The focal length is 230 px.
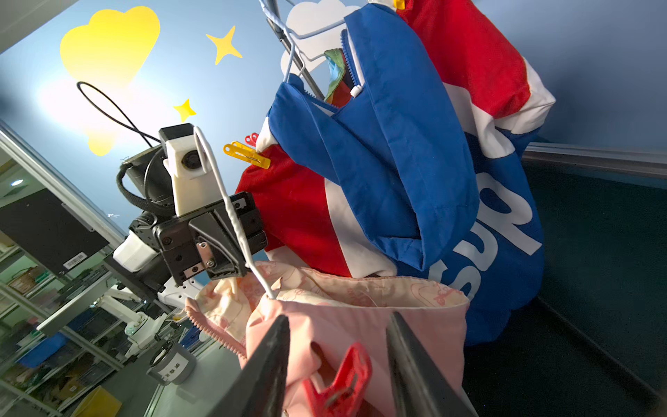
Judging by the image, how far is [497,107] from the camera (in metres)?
0.30

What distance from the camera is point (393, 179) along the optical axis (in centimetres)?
28.0

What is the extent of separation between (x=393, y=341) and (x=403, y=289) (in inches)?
7.11

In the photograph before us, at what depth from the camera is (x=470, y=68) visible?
1.031 ft

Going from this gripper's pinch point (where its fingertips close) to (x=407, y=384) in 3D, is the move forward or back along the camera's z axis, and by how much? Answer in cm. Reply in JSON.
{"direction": "back", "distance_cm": 2.1}

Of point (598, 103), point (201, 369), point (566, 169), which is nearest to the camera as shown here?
point (598, 103)

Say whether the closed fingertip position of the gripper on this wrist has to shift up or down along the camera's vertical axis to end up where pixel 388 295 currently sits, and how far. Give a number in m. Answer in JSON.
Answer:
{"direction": "down", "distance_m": 0.046}

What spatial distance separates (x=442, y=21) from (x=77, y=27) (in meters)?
0.90

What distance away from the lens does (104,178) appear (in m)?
0.70

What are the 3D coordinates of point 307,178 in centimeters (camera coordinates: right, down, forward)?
(-3.4, -2.4, 31.5)

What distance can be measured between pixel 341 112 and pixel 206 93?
0.60m

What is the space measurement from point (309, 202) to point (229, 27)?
65.3cm

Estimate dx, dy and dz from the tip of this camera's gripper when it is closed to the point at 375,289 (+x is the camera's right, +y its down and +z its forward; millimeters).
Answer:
(46, 44, 165)

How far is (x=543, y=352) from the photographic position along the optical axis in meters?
0.33

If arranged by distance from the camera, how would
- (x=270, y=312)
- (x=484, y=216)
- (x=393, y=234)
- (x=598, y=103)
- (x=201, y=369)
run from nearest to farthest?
(x=270, y=312), (x=393, y=234), (x=484, y=216), (x=598, y=103), (x=201, y=369)

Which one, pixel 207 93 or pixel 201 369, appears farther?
pixel 201 369

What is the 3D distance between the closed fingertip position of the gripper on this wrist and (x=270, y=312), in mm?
71

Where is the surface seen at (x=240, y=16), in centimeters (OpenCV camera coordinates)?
(-27.1, -49.3, 68.2)

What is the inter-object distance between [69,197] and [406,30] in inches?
37.71

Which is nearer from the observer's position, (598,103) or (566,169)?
(598,103)

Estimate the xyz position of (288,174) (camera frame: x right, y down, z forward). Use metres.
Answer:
(-0.059, -0.028, 0.308)

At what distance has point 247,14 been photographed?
26.96 inches

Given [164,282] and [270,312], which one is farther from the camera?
[164,282]

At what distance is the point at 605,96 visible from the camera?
0.40 m

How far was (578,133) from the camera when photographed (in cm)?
47.1

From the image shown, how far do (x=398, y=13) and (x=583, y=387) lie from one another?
49.6cm

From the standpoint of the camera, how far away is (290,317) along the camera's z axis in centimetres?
14.7
